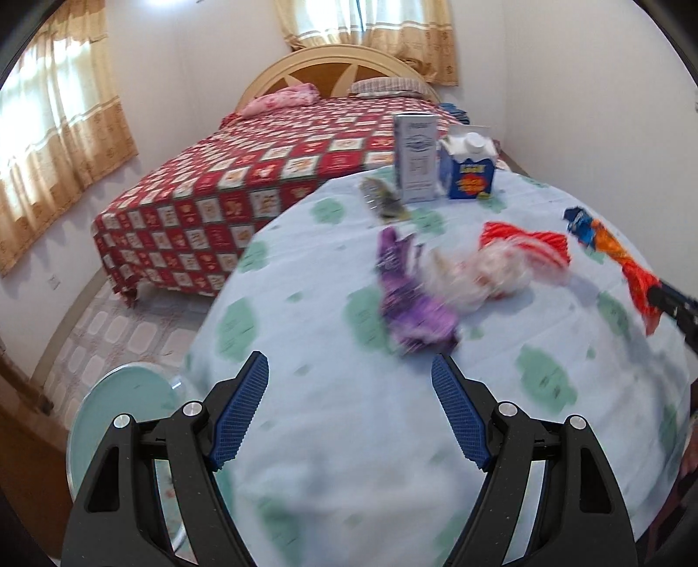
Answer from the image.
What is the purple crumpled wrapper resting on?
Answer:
It is resting on the table covered with a pale, green-patterned cloth.
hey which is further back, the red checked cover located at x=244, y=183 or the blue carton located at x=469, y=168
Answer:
the red checked cover
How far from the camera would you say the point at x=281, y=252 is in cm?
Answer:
30.2cm
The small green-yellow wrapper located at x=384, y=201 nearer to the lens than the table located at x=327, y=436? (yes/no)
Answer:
no
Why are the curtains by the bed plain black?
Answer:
They aren't black; the curtains are a yellowish, golden-beige colour with a pattern.
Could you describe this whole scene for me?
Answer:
This is a bright bedroom with white walls, curtained windows and a bed with a wooden headboard. In front of the bed is a cloth-covered table holding cartons and crumpled wrappers. Black gripper fingers with blue pads reach in from the bottom, and another gripper at the right holds an orange and red wrapper.
